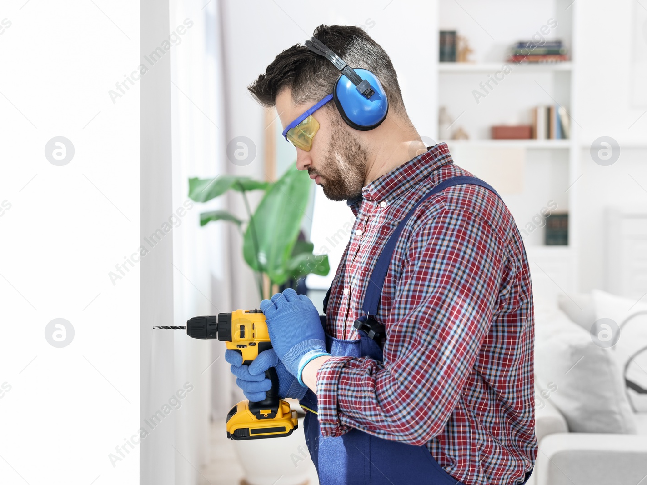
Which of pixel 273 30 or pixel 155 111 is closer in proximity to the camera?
pixel 155 111

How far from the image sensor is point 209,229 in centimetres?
320

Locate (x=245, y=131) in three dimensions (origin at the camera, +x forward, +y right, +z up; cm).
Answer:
(387, -55, 78)

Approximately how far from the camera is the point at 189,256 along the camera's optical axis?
8.51 ft

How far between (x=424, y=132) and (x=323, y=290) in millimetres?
1345

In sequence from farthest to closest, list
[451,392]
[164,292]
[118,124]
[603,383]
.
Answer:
[603,383], [164,292], [118,124], [451,392]

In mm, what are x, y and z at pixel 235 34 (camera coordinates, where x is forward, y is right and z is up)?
(3878, -620, 1472)

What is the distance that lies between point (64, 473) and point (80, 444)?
6 cm

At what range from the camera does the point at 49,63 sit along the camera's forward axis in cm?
100

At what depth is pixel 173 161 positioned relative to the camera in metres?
1.49

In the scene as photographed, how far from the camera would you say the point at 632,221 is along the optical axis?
4035mm

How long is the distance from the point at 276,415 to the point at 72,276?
499mm

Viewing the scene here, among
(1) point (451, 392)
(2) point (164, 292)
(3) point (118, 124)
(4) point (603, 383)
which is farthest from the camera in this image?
(4) point (603, 383)

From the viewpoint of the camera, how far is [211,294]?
320 cm

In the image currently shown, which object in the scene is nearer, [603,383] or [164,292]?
[164,292]

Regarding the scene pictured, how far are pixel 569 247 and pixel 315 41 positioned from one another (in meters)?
3.77

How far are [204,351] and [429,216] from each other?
2288 mm

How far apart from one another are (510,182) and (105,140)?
288 centimetres

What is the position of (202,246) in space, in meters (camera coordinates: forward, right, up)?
(2.95, -0.65, -0.02)

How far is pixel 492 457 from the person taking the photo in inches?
35.6

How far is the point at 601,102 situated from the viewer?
175 inches

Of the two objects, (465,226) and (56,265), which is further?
(56,265)

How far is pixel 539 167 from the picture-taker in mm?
4451
